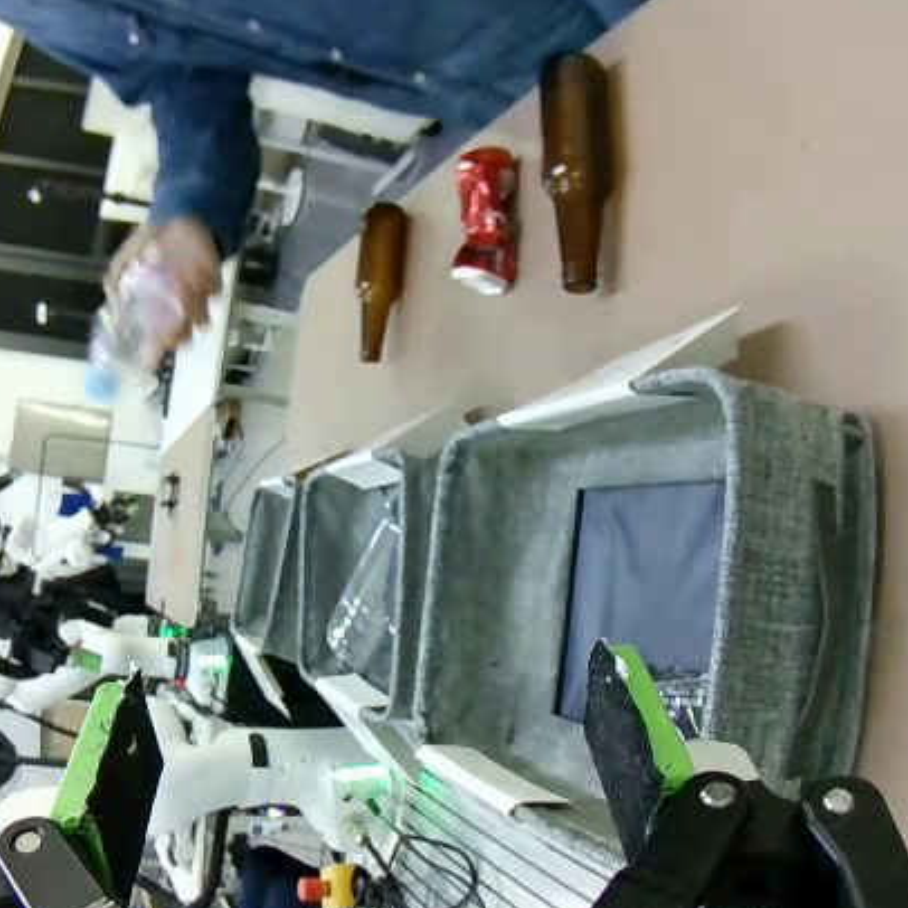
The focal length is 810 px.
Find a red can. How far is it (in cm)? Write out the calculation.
Position in the image: (481, 215)
Edge pixels: (461, 221), (517, 221)
Apparent size = 517 − 461 = 56 px
Physical size ≈ 5.0 cm
Distance = focal length × physical size ÷ apparent size = 810 × 5.0 ÷ 56 = 72.3 cm
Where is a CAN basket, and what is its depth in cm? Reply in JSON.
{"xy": [770, 522], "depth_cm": 29.7}
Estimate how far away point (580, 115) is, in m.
0.547
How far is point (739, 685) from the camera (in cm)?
29.3
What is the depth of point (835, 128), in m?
0.356
